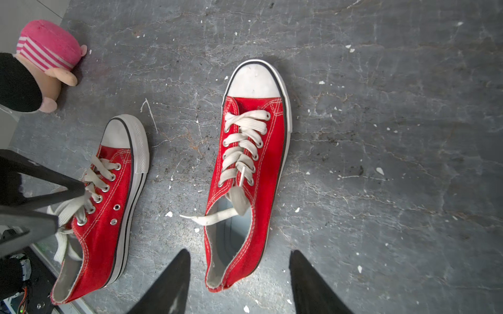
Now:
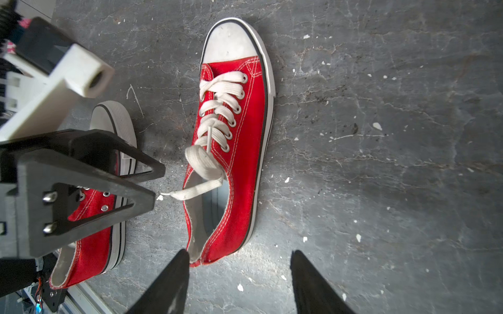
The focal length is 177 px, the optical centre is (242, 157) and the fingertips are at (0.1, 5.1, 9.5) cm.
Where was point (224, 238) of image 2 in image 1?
[242, 264]
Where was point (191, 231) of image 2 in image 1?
[210, 256]
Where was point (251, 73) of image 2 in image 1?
[274, 112]
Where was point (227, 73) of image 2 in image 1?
[253, 110]
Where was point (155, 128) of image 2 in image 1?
[169, 145]
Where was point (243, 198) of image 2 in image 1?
[260, 227]
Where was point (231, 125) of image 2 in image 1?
[254, 159]
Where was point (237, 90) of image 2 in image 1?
[261, 127]
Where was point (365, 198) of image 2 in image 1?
[367, 234]
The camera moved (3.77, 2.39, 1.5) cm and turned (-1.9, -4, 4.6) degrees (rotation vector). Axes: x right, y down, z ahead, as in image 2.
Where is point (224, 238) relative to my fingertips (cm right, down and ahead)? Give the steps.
Same point in image 1: (242, 264)
Lens distortion: small
Corrected for the turn = (242, 264) rotated by (1.9, 4, -4.6) degrees = (262, 256)
Shift in x = 262 - 224 = 38 px
Pixels from centre = 262 - 242 = 20 px
Depth = (focal length * move right - pixels from centre * move ahead) / shift = (177 * 3.77 - 20 * 1.5) / 38 = (667.29 - 30) / 38 = 637.29 / 38 = 16.8 cm
Right of the camera: about -1.7 cm
Down from the camera: about 7.2 cm
Offset = (right, down, depth) - fingertips = (-1.7, 7.2, 16.8) - (0.1, 5.1, 9.5) = (-1.8, 2.1, 7.3) cm
Would the fingertips close on that exact spot? no
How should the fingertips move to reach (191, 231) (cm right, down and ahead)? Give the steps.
Same point in image 1: (210, 256)
Lens distortion: small
Corrected for the turn = (210, 256) rotated by (1.9, 4, -4.6) degrees = (231, 249)
Shift in x = 231 - 191 = 40 px
Pixels from centre = 231 - 242 = -11 px
Depth = (focal length * move right - pixels from centre * move ahead) / shift = (177 * 3.77 - (-11) * 1.5) / 40 = (667.29 - (-16.5)) / 40 = 683.79 / 40 = 17.1 cm
Right of the camera: about -5.0 cm
Down from the camera: about 6.8 cm
Offset = (right, down, depth) - fingertips = (-5.0, 6.8, 17.1) - (0.1, 5.1, 9.5) = (-5.1, 1.7, 7.6) cm
Would the fingertips close on that exact spot? no
